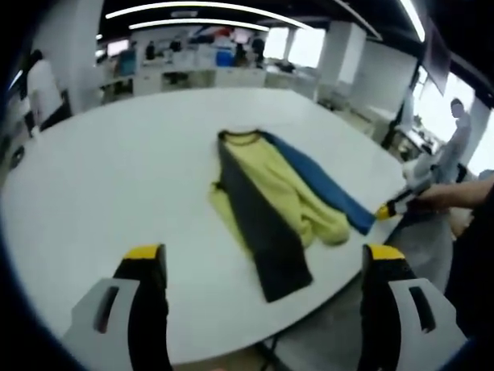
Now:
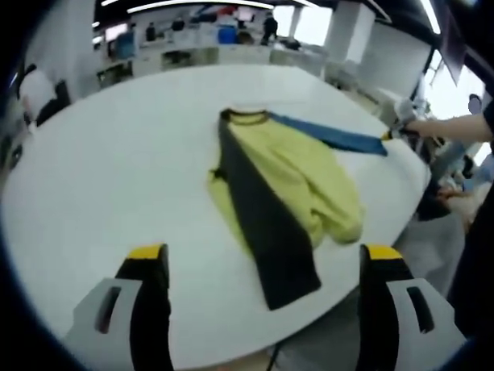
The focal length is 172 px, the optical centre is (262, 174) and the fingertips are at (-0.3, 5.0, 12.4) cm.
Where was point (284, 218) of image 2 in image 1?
[278, 223]
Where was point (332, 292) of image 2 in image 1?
[325, 286]
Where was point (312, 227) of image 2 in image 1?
[302, 230]
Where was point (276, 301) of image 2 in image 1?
[273, 294]
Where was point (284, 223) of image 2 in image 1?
[277, 226]
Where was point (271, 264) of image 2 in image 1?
[268, 261]
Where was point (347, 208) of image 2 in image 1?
[334, 214]
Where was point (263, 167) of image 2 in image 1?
[258, 180]
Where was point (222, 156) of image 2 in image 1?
[221, 171]
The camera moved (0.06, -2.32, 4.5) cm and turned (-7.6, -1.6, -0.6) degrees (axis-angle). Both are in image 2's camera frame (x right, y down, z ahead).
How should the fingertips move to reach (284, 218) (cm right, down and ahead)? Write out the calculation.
In image 1: (278, 223)
Lens distortion: small
Without the rotation = (278, 223) rotated by (7.6, 1.6, 0.6) degrees = (282, 199)
Shift in y = 199 - 218 = -19 px
Pixels from centre = 199 - 174 = 25 px
Depth = (focal length · move down - pixels from centre · move ahead) / shift = (172 · (-2.32) - 25 · 4.5) / (-19) = (-399.04 - 112.5) / (-19) = -511.54 / (-19) = 26.9 cm
Right of the camera ≈ 3.6 cm
Down from the camera ≈ 7.2 cm
From the fingertips = (right, down, depth) - fingertips = (3.6, 7.2, 26.9) - (-0.3, 5.0, 12.4) = (3.9, 2.2, 14.5) cm
Between the fingers? no
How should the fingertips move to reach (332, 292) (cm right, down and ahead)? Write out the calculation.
In image 1: (325, 286)
Lens distortion: too large to triangulate
Depth by eye ≈ 20.6 cm
Right of the camera ≈ 11.0 cm
Down from the camera ≈ 18.5 cm
From the fingertips = (right, down, depth) - fingertips = (11.0, 18.5, 20.6) - (-0.3, 5.0, 12.4) = (11.3, 13.5, 8.2) cm
Between the fingers? no
